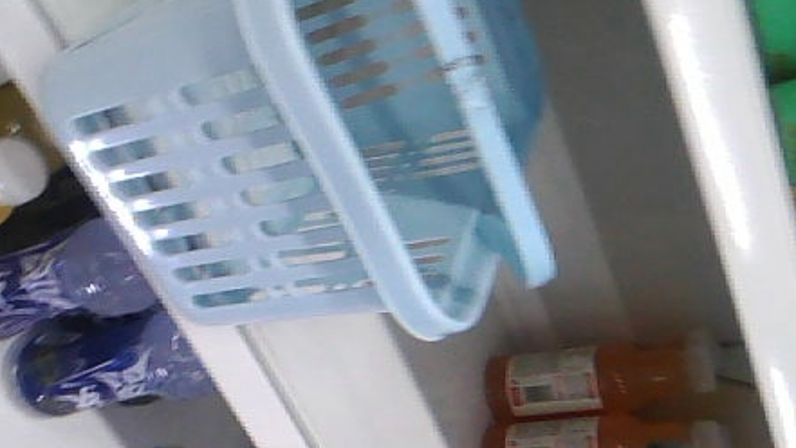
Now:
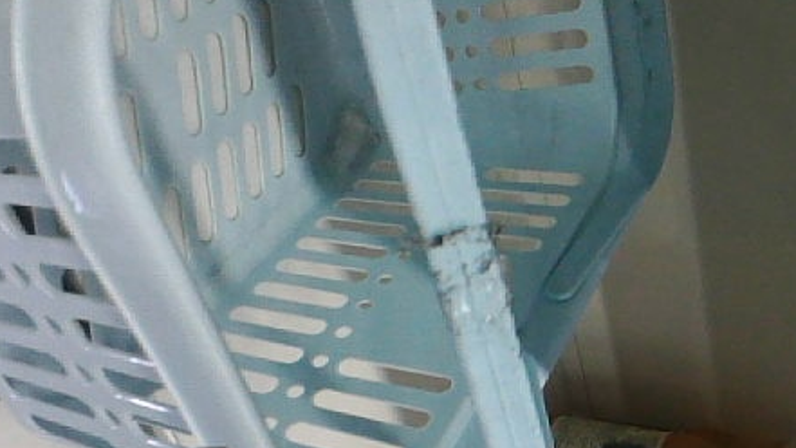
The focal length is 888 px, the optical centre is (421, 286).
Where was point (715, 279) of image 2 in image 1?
[601, 219]
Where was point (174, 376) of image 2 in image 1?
[317, 188]
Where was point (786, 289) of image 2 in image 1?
[652, 213]
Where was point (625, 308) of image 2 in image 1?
hidden
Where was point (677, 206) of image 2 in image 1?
[561, 169]
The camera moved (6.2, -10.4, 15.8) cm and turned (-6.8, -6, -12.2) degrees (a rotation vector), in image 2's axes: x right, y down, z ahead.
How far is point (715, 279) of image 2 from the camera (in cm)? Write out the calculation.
Match in image 1: (601, 219)
Lens distortion: small
With the camera's turn undone = (601, 219) rotated by (6.8, 6, 12.2) degrees = (725, 161)
Disparity in y = 161 − 279 = -118 px
Pixels from centre = 161 − 286 = -125 px
Depth = (focal length × move down − pixels from centre × move ahead) / disparity = (888 × (-10.4) − (-125) × 15.8) / (-118) = (-9235.2 − (-1975)) / (-118) = -7260.2 / (-118) = 61.5 cm
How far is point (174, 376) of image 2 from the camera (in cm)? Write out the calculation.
Match in image 1: (317, 188)
Lens distortion: small
With the camera's turn undone = (317, 188) rotated by (6.8, 6, 12.2) degrees = (443, 71)
Disparity in y = 71 − 376 = -305 px
Pixels from centre = 71 − 286 = -215 px
Depth = (focal length × move down − pixels from centre × move ahead) / disparity = (888 × (-10.4) − (-215) × 15.8) / (-305) = (-9235.2 − (-3397)) / (-305) = -5838.2 / (-305) = 19.1 cm
